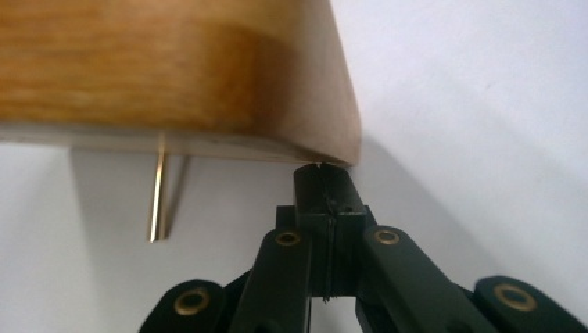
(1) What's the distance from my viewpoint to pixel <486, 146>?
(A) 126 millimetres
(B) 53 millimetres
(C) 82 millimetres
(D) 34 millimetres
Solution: A
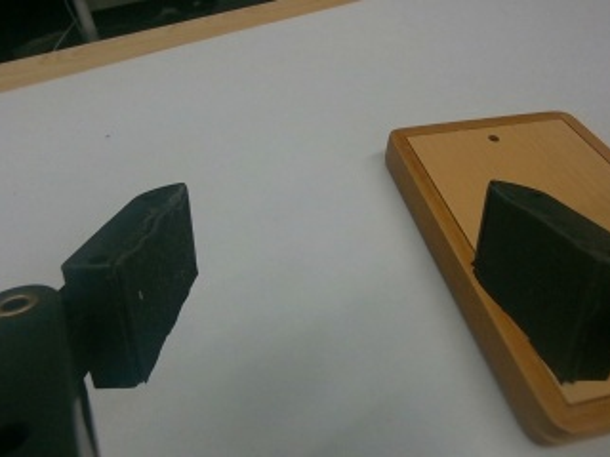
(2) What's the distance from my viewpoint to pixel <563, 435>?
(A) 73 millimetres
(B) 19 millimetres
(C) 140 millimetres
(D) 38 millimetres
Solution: C
